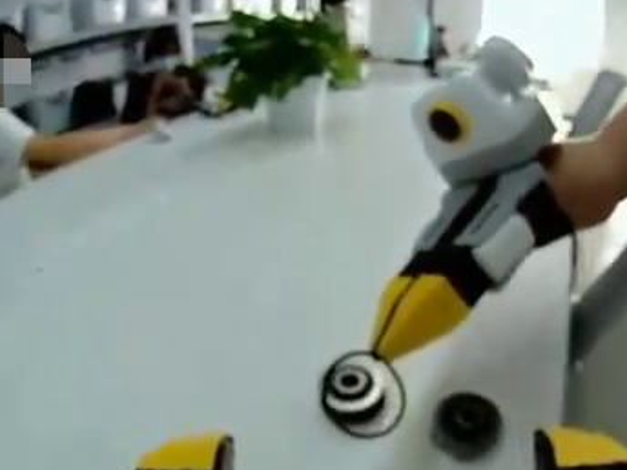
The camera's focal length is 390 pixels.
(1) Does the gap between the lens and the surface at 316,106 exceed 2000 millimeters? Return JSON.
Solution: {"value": false}
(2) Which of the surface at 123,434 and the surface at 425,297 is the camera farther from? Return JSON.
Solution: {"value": "surface at 123,434"}
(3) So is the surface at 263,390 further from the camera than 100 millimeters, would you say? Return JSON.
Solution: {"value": true}
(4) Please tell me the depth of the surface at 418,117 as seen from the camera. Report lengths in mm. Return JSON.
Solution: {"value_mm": 224}
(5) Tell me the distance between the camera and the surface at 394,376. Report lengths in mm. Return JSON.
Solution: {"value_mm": 253}
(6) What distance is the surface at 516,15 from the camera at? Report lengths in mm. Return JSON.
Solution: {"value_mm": 3820}
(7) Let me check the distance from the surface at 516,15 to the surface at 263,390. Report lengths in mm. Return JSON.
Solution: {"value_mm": 5229}
